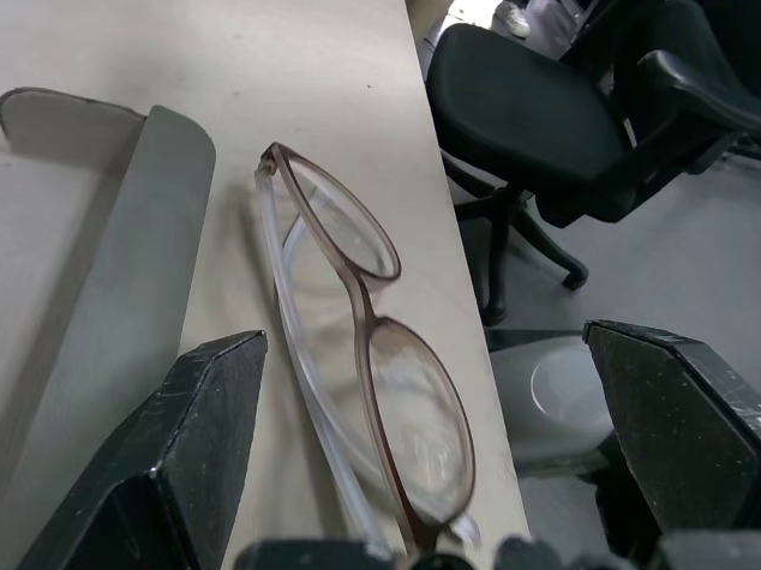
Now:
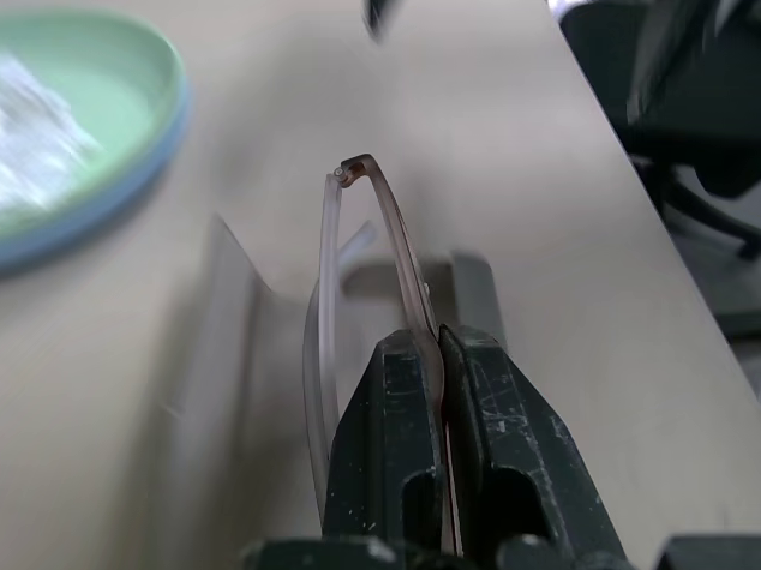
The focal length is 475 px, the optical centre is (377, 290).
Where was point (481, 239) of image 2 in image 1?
[241, 142]
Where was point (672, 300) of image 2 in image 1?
[430, 237]
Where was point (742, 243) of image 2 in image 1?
[567, 273]
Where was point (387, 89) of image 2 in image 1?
out of view
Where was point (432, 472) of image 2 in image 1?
on the gripper
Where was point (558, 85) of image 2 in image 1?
[380, 30]
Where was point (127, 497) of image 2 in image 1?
out of view
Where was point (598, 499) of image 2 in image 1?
on the gripper
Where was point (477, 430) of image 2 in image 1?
on the gripper
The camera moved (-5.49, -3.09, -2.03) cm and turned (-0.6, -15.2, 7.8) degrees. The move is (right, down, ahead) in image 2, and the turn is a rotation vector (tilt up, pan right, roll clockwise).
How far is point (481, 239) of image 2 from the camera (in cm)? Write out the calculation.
Match in image 1: (241, 142)
Lens distortion: small
Without the rotation = (241, 142) rotated by (0.6, 15.2, -7.8) degrees = (352, 154)
Parallax in x = 352 - 481 = -129 px
Pixels from centre = 352 - 377 = -25 px
Depth = (focal length * move right - pixels from centre * move ahead) / parallax = (475 * (-5.49) - (-25) * (-2.03)) / (-129) = (-2607.75 - 50.75) / (-129) = -2658.5 / (-129) = 20.6 cm
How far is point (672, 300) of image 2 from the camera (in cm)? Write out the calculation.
Match in image 1: (430, 237)
Lens distortion: small
Without the rotation = (430, 237) rotated by (0.6, 15.2, -7.8) degrees = (556, 212)
Parallax in x = 556 - 672 = -116 px
Pixels from centre = 556 - 377 = 179 px
Depth = (focal length * move right - pixels from centre * move ahead) / parallax = (475 * (-5.49) - 179 * (-2.03)) / (-116) = (-2607.75 - (-363.37)) / (-116) = -2244.38 / (-116) = 19.3 cm
